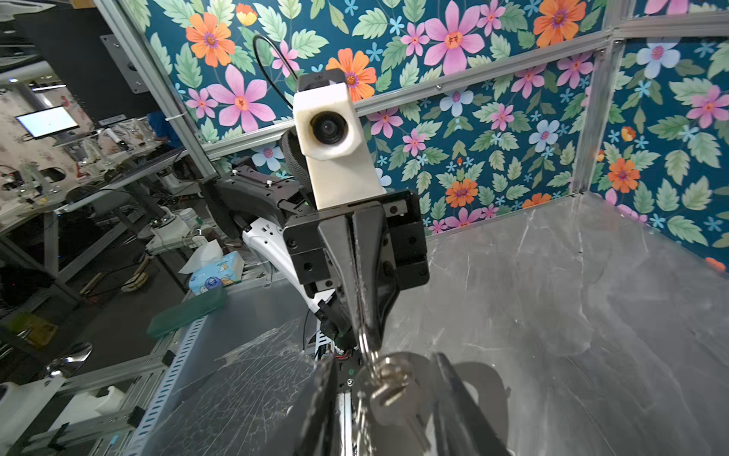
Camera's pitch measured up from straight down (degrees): 56
